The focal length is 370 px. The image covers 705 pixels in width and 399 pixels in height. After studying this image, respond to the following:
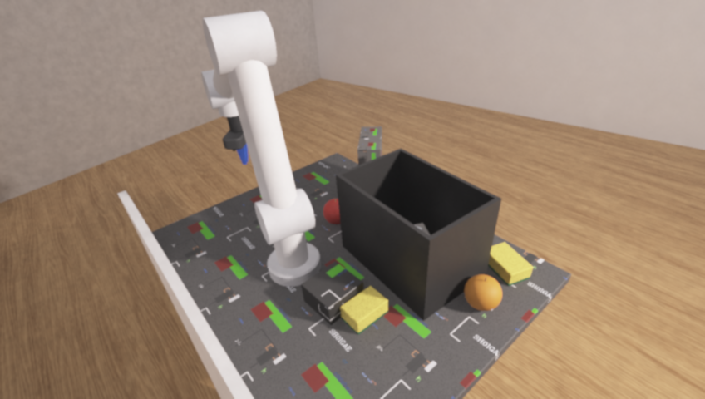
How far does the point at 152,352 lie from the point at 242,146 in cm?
130.9

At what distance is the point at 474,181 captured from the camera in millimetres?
2832

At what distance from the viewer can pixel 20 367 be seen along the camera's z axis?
1.73 meters

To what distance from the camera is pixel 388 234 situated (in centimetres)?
75.1

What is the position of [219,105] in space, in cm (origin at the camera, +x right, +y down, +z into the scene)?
(-35.4, -25.2, 98.0)

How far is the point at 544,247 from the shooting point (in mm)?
2192

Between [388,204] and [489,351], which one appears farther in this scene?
[388,204]

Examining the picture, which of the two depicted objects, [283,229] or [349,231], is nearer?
[283,229]

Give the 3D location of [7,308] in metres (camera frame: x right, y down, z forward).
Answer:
(-1.921, 0.608, 2.042)

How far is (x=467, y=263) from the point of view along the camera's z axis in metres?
0.77

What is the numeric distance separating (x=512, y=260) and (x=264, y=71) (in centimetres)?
67.1

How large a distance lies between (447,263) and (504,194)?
2.16 metres

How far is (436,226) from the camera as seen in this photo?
3.024 ft

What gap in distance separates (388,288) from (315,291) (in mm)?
174

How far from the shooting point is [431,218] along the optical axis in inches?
36.56

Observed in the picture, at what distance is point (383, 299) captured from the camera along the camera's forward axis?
0.77 meters

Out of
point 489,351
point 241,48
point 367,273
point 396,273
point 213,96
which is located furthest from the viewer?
point 213,96
